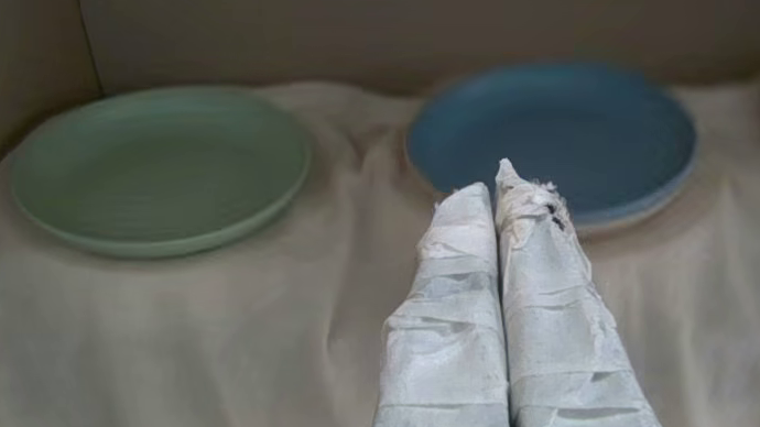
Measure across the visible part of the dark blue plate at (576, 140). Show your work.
Physical size ≈ 19.2 cm
Edges: (425, 105), (689, 167)
Size in pixels = √((689 − 425)² + (167 − 105)²) = 271 px
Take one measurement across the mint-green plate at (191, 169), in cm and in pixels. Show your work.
Physical size ≈ 19.4 cm
Edges: (12, 194), (311, 153)
Size in pixels = √((311 − 12)² + (194 − 153)²) = 302 px
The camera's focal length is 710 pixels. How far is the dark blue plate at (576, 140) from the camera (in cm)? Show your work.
Distance = focal length × physical size / size in pixels = 710 × 19.2 / 271 = 50.3 cm
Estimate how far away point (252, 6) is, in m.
0.67
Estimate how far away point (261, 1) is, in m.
0.66
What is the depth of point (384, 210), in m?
0.47
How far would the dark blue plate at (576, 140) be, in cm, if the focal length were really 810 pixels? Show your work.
Distance = focal length × physical size / size in pixels = 810 × 19.2 / 271 = 57.4 cm
